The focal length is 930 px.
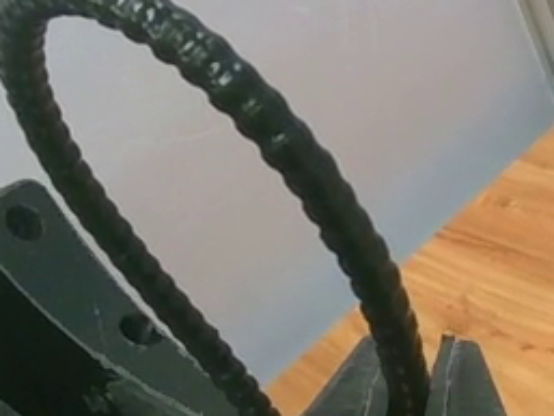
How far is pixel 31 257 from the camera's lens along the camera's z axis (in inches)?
7.72

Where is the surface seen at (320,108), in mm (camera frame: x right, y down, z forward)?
(40, -83, 790)

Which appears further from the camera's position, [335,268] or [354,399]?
[335,268]

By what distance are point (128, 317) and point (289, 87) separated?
23.17 inches

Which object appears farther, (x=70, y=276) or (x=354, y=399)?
(x=70, y=276)

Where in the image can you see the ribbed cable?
[184, 63]

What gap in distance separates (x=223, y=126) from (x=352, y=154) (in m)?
0.125

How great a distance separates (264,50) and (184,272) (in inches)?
7.42

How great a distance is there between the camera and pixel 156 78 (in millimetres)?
722

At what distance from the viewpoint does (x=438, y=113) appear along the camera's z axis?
0.849 m

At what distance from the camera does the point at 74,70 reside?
0.693 meters

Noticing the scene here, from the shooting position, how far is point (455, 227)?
2.634 ft

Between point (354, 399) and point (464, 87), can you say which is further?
point (464, 87)

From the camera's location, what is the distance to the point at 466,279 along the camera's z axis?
73.8 cm

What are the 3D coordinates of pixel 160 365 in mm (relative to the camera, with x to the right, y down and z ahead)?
(-22, 32, 190)

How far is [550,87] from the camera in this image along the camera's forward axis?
35.58 inches

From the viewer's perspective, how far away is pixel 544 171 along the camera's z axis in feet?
2.627

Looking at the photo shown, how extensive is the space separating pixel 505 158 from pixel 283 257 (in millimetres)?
255
